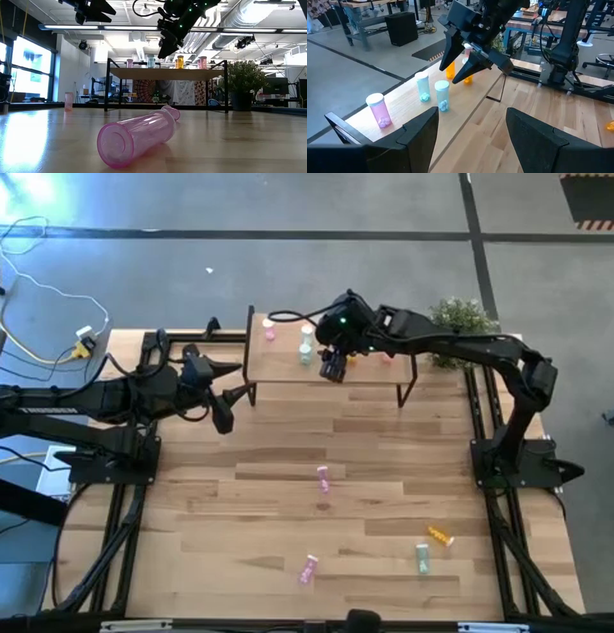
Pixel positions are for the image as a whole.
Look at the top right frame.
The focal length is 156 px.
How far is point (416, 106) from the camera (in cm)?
32.3
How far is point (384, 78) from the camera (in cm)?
220.3
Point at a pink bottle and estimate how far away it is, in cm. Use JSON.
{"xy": [378, 110], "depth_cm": 24.9}
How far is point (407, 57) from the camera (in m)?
2.79
